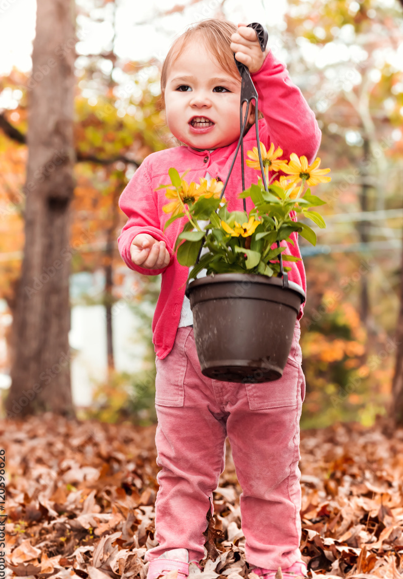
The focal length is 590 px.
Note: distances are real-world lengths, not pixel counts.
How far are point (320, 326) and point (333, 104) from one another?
351 inches

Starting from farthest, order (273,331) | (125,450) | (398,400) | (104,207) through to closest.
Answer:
(104,207) > (398,400) > (125,450) > (273,331)

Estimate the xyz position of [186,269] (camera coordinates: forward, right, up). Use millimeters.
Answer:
(2015, -51, 70)

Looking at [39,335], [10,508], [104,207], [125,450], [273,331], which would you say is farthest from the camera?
[104,207]

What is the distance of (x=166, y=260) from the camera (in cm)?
189

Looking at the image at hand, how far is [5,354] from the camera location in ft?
96.9

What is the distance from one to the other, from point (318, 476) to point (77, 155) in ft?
24.8

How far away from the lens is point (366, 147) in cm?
2127

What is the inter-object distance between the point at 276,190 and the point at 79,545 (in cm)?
167

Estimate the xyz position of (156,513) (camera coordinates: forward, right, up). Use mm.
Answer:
(2051, -158, -779)

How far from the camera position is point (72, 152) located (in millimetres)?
8126

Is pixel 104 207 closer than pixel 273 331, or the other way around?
pixel 273 331

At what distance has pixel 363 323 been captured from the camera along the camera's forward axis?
72.6ft

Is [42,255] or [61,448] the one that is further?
[42,255]

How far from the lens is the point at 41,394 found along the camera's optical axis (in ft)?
26.0

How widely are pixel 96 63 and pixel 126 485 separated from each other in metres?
11.8

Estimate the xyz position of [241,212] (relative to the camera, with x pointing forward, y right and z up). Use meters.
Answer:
(1.67, 0.11, 0.22)

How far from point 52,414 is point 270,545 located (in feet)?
20.3

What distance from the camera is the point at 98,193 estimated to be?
52.8 feet

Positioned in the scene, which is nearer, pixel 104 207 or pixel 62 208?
pixel 62 208

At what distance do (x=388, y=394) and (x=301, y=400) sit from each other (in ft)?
67.6

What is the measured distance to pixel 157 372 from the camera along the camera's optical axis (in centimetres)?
212

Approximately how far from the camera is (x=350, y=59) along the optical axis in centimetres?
1794
